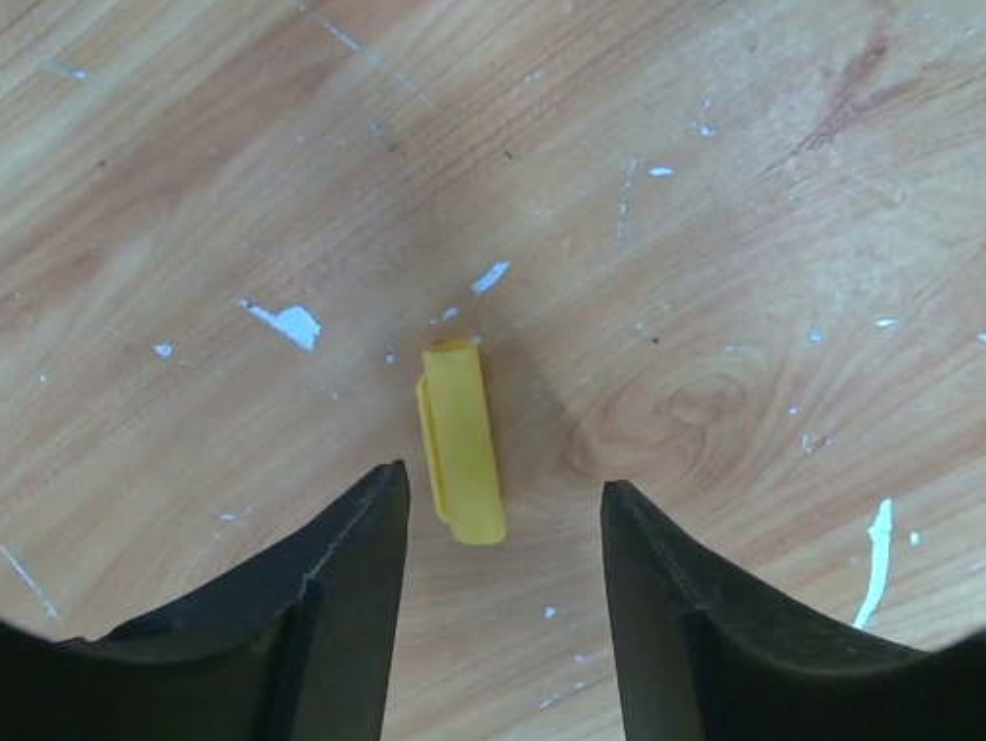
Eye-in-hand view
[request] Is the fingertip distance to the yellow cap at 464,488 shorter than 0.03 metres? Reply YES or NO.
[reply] YES
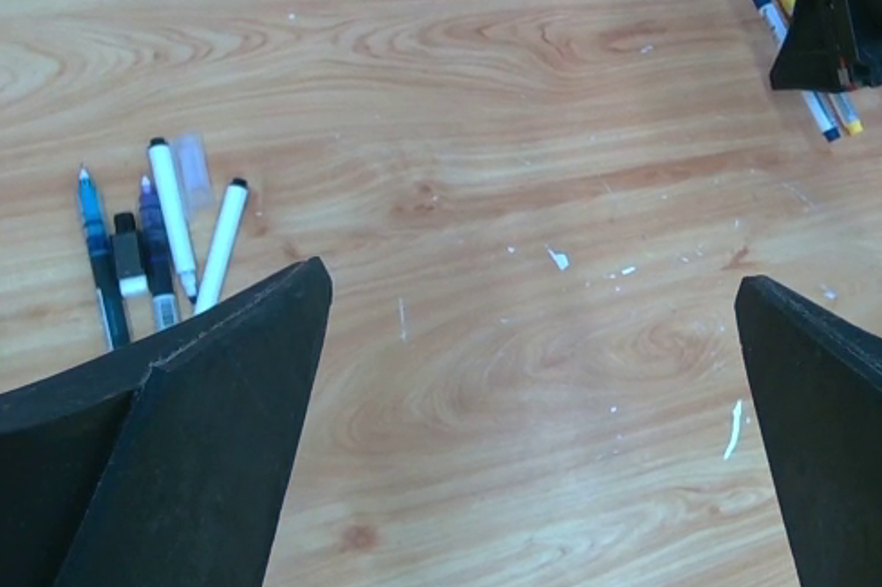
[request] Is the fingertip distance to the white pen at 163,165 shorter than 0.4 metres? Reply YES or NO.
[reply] YES
